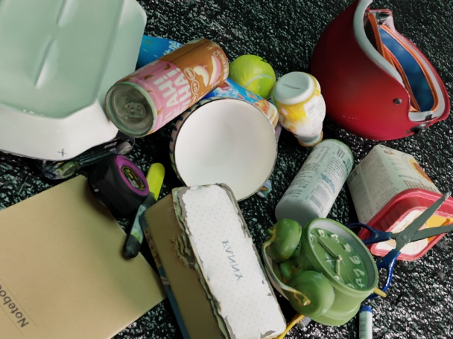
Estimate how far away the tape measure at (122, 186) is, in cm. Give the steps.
Edges: (95, 165), (137, 208)
Real size ≈ 5.9 cm
Apparent size = √((137 - 95)² + (208 - 165)²) = 60 px
Focal length ≈ 680 px
Distance = focal length × real size / apparent size = 680 × 5.9 / 60 = 66.9 cm
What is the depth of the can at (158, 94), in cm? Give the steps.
Edges: (111, 120), (225, 54)
Real size ≈ 13.3 cm
Apparent size = √((225 - 111)² + (120 - 54)²) = 132 px
Distance = focal length × real size / apparent size = 680 × 13.3 / 132 = 68.5 cm
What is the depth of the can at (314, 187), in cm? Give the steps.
Edges: (343, 143), (295, 220)
Real size ≈ 11.4 cm
Apparent size = √((343 - 295)² + (220 - 143)²) = 91 px
Distance = focal length × real size / apparent size = 680 × 11.4 / 91 = 85.2 cm
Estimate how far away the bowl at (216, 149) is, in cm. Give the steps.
Edges: (168, 148), (277, 148)
Real size ≈ 12.0 cm
Apparent size = 277 - 168 = 109 px
Distance = focal length × real size / apparent size = 680 × 12.0 / 109 = 74.9 cm
